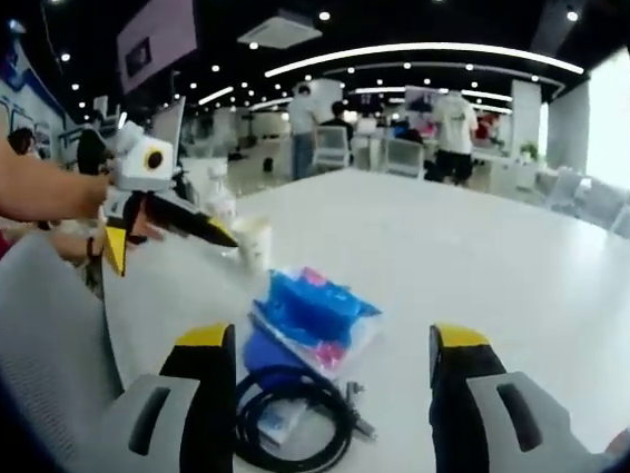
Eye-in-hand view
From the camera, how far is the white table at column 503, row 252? 39.6 centimetres.
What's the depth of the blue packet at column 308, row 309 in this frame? 24.7 centimetres.
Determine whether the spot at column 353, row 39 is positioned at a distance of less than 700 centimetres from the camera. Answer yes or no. Yes.
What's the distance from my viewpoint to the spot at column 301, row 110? 351.8 centimetres.
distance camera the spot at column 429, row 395 17.6 centimetres.
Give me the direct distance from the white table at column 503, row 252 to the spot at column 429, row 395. 39.2 centimetres.
